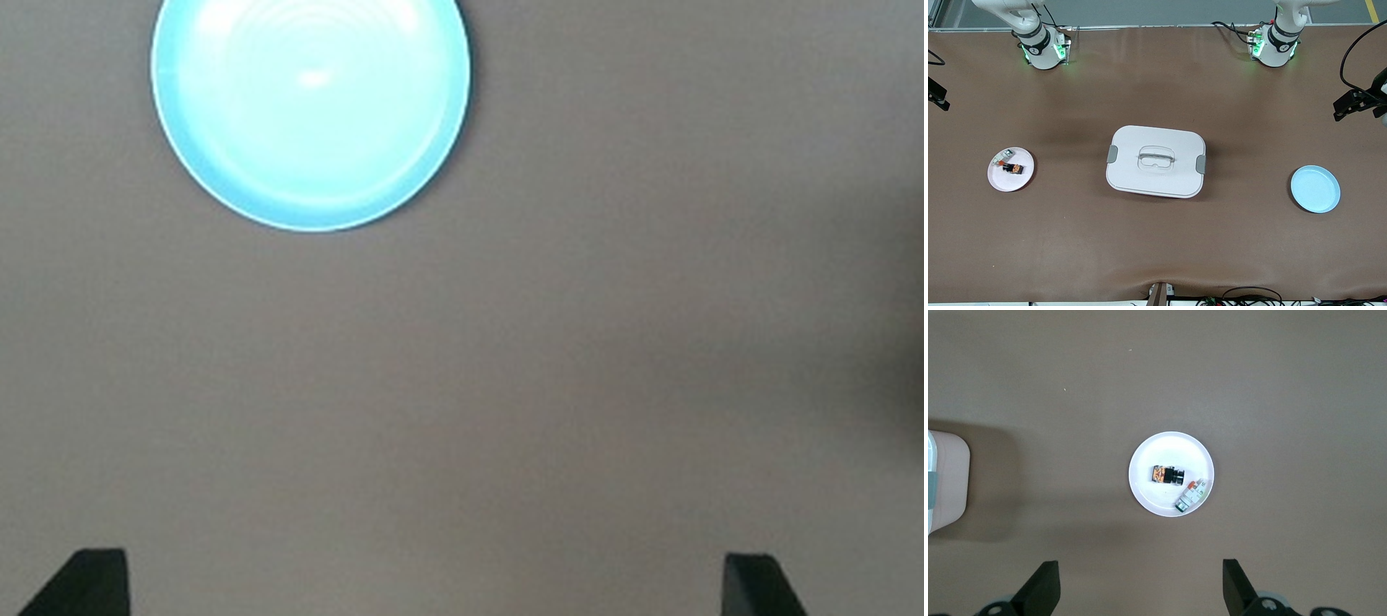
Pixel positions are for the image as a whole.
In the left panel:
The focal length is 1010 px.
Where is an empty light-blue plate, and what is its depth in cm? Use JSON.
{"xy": [312, 68], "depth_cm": 58.8}
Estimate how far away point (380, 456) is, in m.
0.628
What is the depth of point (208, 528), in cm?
64.0
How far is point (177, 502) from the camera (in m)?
0.639
